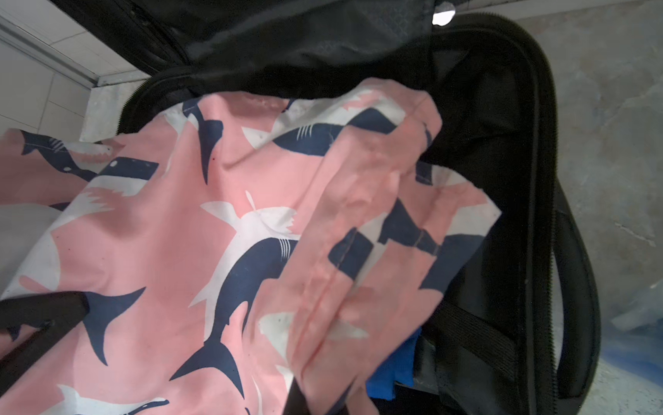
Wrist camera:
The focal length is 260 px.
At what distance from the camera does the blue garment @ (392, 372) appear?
approx. 0.197m
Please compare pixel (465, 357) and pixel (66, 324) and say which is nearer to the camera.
pixel (66, 324)
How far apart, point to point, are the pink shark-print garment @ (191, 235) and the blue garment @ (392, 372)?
approx. 0.176m
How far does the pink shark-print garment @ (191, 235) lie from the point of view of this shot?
approx. 0.169m
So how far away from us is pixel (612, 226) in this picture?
approx. 0.232m
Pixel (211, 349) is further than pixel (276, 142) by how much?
approx. 0.023m
